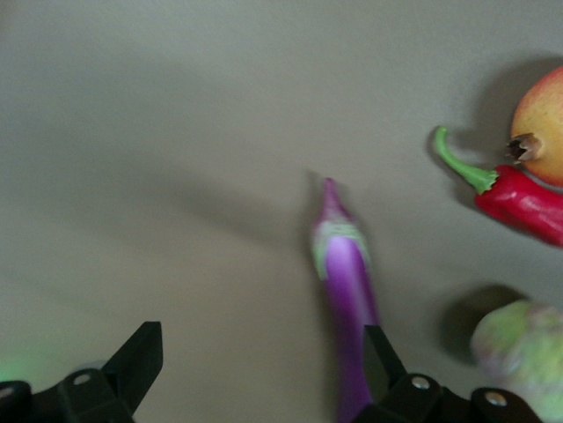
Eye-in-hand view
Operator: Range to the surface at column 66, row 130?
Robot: Approximately 10.7 inches.
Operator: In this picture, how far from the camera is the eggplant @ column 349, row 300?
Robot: Approximately 9.5 inches.
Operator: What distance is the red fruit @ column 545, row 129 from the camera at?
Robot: Approximately 7.3 inches.
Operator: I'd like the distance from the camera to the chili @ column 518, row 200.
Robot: Approximately 8.4 inches.
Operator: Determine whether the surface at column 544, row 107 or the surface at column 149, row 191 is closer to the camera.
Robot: The surface at column 544, row 107.
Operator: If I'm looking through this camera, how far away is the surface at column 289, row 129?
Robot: Approximately 9.9 inches.
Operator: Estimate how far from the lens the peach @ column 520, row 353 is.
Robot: Approximately 8.5 inches.
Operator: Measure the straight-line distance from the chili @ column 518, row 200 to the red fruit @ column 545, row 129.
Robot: Approximately 1.8 inches.
